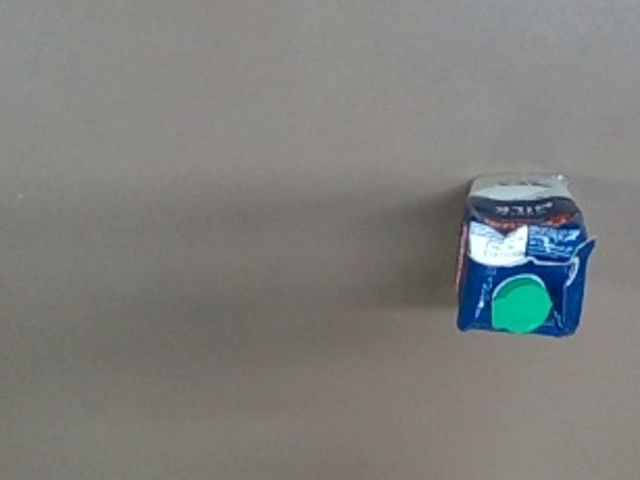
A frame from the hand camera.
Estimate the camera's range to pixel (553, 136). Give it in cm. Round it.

Close to 60 centimeters.

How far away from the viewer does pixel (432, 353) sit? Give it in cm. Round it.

Roughly 66 centimeters from the viewpoint.

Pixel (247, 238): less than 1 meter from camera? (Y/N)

Y.

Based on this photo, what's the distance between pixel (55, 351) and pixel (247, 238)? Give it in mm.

It's about 192 millimeters.

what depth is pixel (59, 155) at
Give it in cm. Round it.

68 centimeters, roughly.

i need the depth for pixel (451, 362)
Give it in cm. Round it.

About 66 centimeters from the camera.

